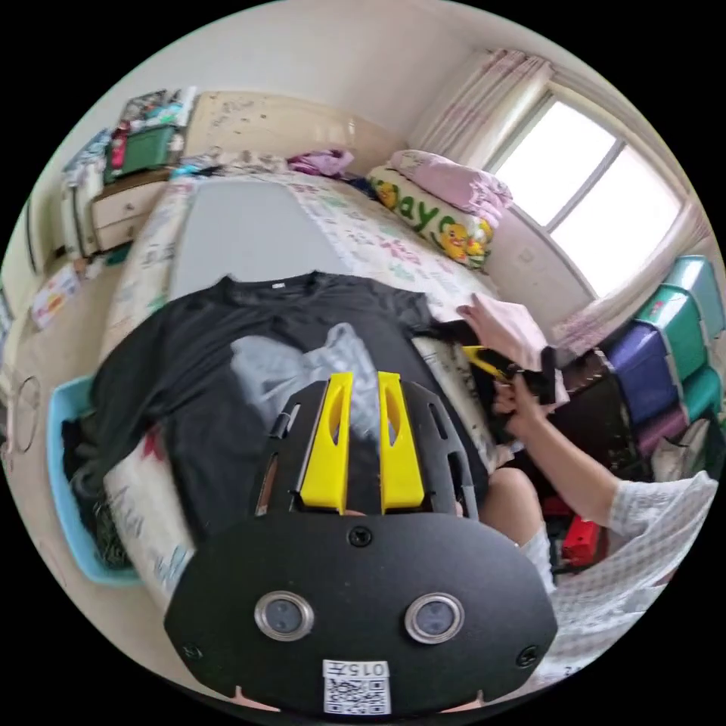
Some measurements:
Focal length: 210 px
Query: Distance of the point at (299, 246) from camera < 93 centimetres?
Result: yes
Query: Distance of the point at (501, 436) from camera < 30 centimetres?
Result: no
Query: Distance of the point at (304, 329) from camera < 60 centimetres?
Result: yes
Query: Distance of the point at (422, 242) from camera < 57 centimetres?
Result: no
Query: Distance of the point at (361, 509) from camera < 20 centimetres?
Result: no
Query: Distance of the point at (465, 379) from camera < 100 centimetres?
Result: yes
